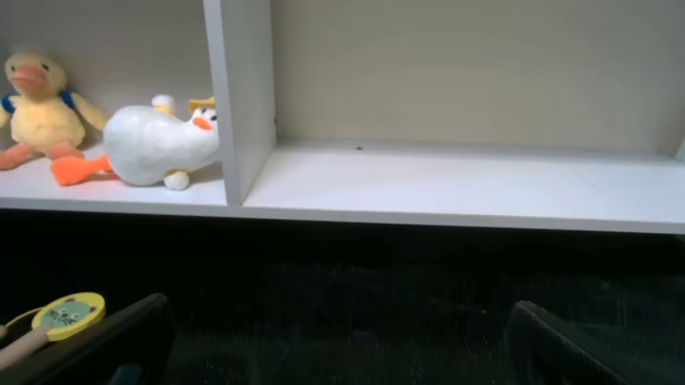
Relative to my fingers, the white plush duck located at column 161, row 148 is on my left.
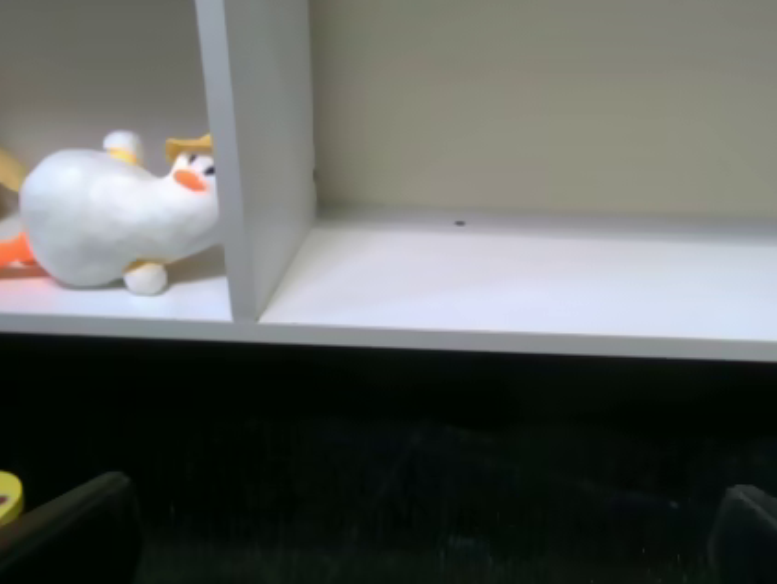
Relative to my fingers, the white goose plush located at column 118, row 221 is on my left.
